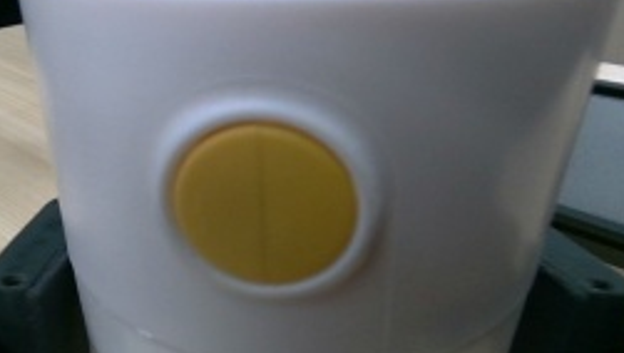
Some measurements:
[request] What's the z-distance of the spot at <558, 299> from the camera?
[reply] 7.3 cm
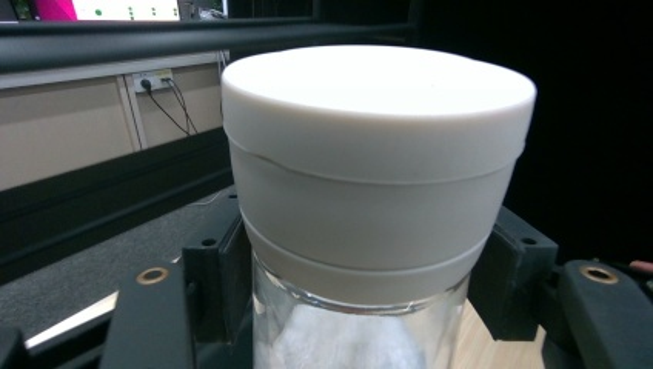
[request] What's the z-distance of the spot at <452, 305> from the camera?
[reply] 7.0 cm
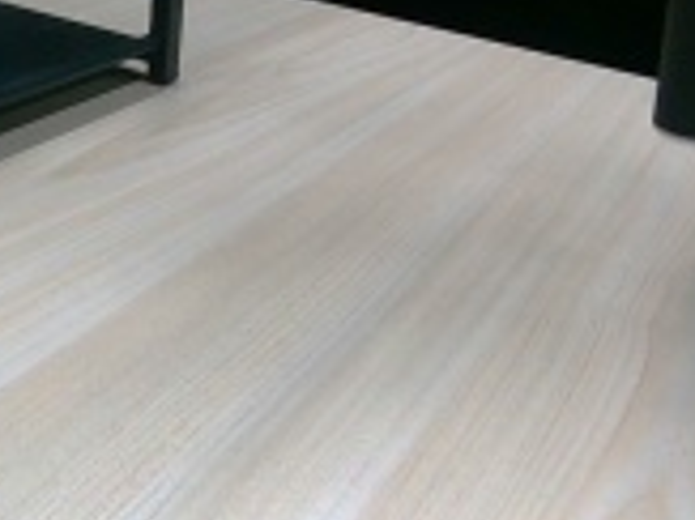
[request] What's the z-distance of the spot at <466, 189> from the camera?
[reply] 28.3 cm
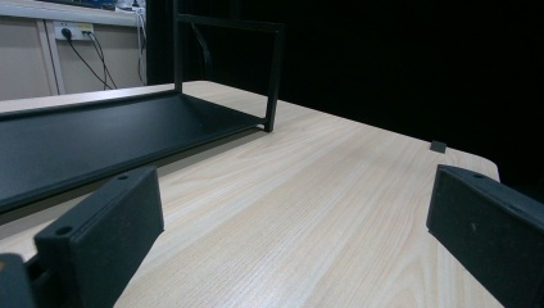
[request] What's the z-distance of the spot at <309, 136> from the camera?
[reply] 35.4 cm
